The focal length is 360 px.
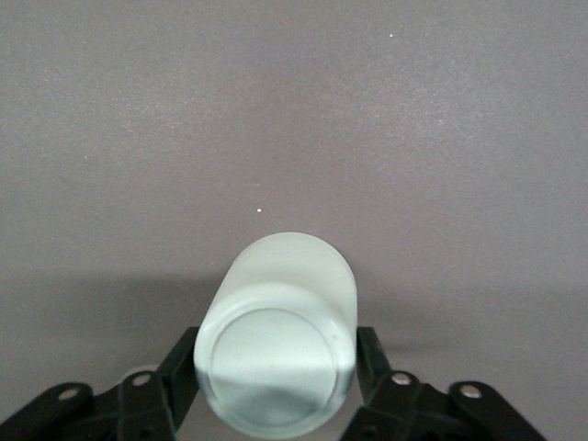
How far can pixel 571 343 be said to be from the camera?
20.2cm

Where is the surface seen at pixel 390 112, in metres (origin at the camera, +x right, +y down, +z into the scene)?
(0.053, -0.061, 0.197)

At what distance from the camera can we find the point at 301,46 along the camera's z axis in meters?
0.196

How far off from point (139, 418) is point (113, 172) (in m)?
0.153

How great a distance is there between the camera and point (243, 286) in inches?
5.09

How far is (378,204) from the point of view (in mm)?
200

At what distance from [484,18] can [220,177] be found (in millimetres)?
170

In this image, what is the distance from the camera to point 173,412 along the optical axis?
0.118 metres

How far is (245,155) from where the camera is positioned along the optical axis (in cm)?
20.0

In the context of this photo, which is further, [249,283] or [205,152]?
[205,152]

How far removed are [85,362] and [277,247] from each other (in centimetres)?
14.1

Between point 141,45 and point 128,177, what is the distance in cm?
7.5

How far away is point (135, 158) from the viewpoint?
202 mm

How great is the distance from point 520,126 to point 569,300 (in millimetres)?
103

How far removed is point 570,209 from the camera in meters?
0.198

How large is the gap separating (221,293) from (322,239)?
8.0 centimetres

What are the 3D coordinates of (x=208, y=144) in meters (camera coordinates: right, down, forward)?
(-0.050, -0.044, 0.200)

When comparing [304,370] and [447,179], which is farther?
[447,179]

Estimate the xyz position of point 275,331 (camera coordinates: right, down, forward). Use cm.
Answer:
(-0.7, 3.8, 12.3)

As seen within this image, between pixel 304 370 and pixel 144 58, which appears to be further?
pixel 144 58

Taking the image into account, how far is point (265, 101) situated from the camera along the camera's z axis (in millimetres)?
198
